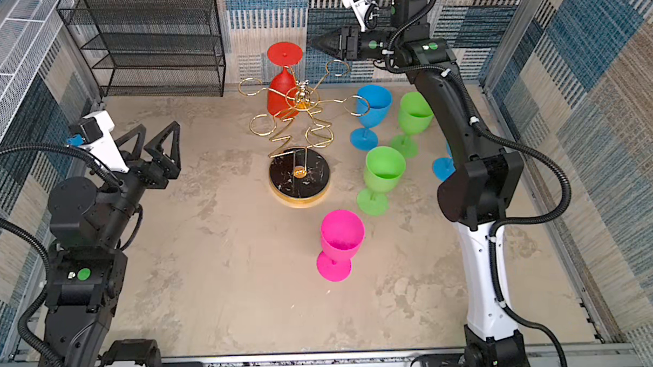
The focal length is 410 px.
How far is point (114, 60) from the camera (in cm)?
115.2
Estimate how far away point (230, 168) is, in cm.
105.1
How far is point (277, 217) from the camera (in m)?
0.963
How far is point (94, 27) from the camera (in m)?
1.071
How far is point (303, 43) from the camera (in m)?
0.888
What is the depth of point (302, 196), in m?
0.979
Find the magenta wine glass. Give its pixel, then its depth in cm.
(342, 231), 79.6 cm
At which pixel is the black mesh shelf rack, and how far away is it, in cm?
(155, 33), 111.5 cm
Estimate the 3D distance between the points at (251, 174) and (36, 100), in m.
0.539
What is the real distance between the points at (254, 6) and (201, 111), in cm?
33.5
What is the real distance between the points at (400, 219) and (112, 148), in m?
0.673
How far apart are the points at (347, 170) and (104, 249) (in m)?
0.651
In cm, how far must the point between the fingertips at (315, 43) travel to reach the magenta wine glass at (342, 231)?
38.5
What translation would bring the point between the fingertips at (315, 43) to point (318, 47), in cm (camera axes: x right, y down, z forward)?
0.1, 1.5, -3.5
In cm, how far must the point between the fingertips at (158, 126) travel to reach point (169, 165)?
9.7
